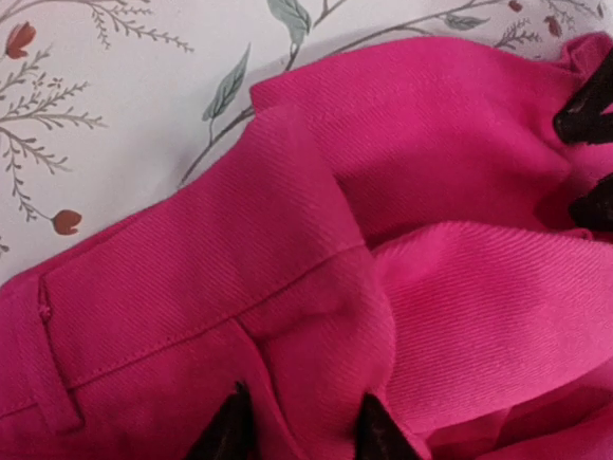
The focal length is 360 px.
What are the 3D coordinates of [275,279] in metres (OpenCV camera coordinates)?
(-0.007, 0.012, 0.085)

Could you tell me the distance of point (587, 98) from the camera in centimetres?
10.0

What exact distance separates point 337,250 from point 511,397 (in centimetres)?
7.3

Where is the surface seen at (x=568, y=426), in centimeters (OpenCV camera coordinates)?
(11.1, 8.3, 10.9)

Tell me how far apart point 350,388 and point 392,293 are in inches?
1.09

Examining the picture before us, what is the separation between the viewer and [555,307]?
0.082 meters

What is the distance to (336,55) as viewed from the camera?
4.06 inches

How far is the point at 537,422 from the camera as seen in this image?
113 mm

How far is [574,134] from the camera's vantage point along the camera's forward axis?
0.352 ft

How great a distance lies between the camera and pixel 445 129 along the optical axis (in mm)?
109

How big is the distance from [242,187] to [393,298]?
0.048 meters

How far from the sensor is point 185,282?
9.4 centimetres

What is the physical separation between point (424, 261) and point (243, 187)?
0.049 meters

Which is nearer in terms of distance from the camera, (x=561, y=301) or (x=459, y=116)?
(x=561, y=301)

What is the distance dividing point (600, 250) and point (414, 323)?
0.192ft

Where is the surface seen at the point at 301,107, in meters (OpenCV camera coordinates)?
(-0.001, -0.036, 0.103)

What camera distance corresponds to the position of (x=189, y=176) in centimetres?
10.9

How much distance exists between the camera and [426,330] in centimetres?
9.0

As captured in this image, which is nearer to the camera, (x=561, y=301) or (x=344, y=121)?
(x=561, y=301)

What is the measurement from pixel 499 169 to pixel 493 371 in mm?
68

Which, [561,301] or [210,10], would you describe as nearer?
[561,301]
